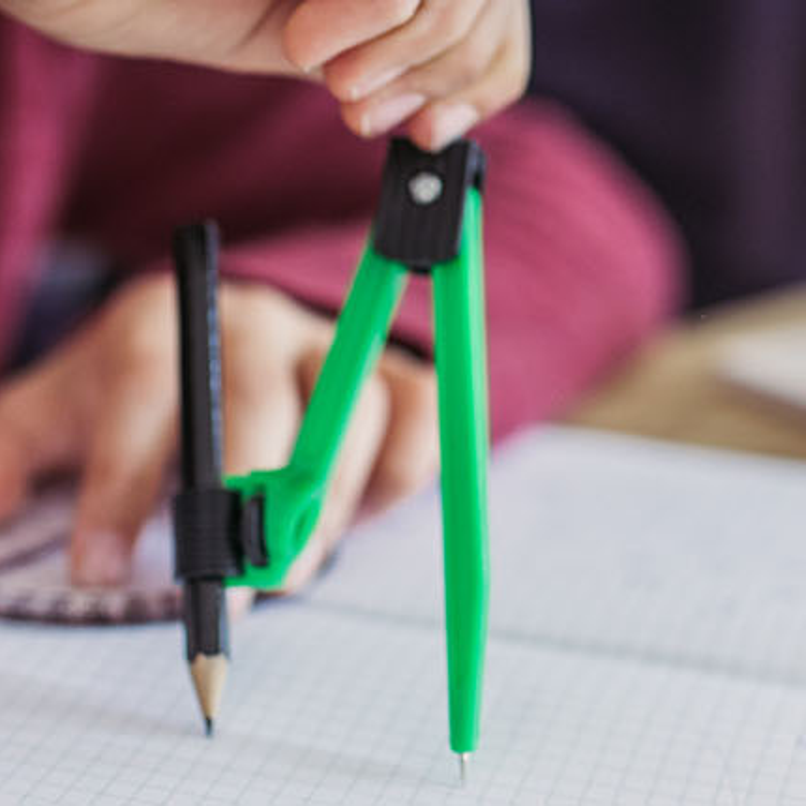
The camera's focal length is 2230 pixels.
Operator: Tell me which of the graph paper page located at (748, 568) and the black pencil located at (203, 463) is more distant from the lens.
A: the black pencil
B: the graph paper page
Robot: B
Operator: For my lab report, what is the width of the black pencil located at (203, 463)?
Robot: 6 millimetres
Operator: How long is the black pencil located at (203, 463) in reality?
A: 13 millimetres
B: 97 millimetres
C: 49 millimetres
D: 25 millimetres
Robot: B
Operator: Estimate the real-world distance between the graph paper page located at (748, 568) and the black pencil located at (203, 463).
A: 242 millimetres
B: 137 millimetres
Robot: B
